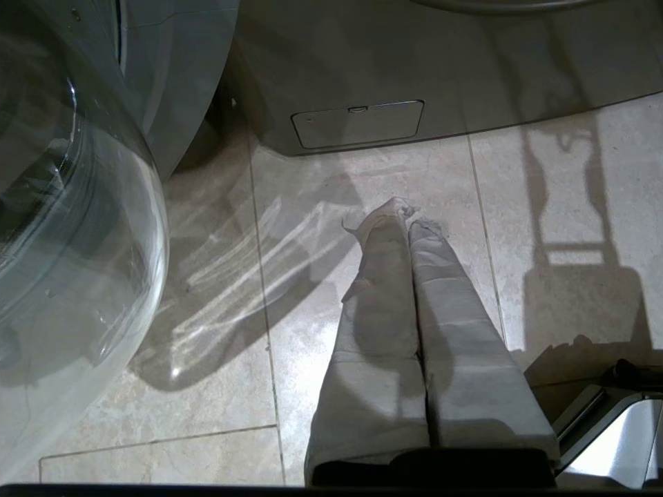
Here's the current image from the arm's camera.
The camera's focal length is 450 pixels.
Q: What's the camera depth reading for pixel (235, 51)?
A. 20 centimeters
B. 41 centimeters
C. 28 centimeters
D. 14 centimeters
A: B
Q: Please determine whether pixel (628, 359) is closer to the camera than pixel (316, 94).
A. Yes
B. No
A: B
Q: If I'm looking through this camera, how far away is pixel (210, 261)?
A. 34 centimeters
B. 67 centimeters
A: B
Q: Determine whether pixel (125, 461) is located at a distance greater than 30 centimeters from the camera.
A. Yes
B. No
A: A
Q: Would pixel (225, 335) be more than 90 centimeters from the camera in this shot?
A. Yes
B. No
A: B
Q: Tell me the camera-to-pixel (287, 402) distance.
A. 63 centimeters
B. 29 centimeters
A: A
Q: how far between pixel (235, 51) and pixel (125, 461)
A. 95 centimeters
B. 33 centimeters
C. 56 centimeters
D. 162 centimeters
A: C
